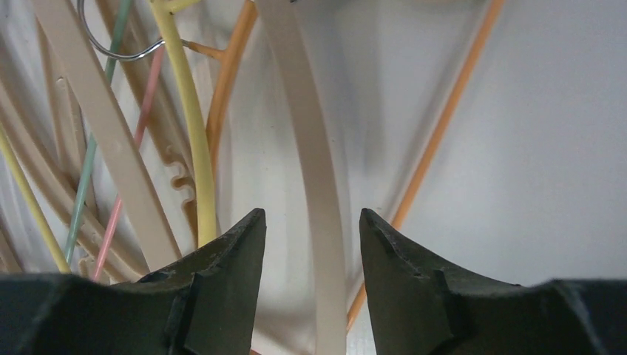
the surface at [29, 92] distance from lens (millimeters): 198
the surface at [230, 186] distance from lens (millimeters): 185
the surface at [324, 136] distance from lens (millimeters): 152
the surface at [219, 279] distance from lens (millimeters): 76
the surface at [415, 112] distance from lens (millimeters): 161
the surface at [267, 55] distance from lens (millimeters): 172
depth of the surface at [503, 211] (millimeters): 159
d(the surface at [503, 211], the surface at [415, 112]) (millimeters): 67
